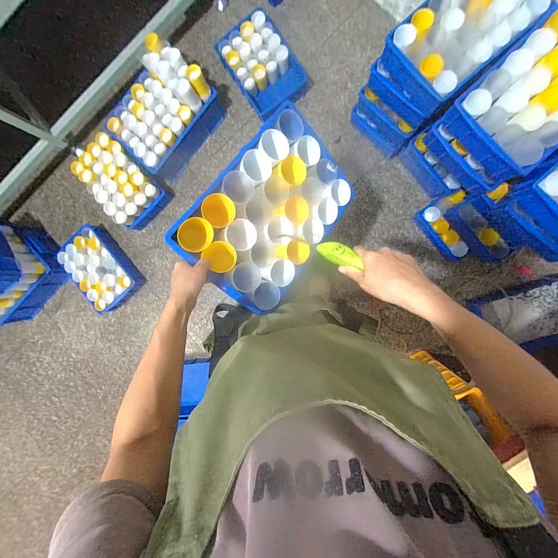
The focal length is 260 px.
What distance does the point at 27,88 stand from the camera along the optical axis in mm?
1059

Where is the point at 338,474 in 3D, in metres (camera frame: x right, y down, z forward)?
(0.039, 0.127, 0.167)

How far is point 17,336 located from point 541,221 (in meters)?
2.40

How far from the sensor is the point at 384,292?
1.159 ft

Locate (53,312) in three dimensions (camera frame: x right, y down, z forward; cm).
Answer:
(-127.3, 18.9, 144.3)

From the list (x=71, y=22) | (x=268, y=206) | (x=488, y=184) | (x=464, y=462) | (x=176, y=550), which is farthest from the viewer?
(x=71, y=22)

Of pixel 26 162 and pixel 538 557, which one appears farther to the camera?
pixel 26 162

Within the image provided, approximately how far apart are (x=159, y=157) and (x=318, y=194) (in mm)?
916

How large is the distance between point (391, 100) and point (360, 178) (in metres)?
0.33

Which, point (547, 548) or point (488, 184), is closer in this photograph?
point (547, 548)

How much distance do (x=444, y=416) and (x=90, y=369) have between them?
5.817 feet

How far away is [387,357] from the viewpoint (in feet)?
0.97

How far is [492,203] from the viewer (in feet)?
2.94

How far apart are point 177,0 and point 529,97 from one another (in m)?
1.41

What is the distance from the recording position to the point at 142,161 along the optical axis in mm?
1149

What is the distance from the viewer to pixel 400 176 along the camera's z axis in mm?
1180

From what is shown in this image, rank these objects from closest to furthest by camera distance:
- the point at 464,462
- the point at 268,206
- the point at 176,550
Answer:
the point at 176,550
the point at 464,462
the point at 268,206

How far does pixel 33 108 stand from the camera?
1.11m

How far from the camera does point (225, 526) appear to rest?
15.0 centimetres

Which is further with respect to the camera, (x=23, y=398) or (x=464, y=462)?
(x=23, y=398)

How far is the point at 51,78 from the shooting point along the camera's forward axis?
43.37 inches

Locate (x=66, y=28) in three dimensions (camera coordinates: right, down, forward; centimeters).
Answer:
(-84.2, -99.0, 101.3)

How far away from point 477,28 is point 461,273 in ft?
2.84
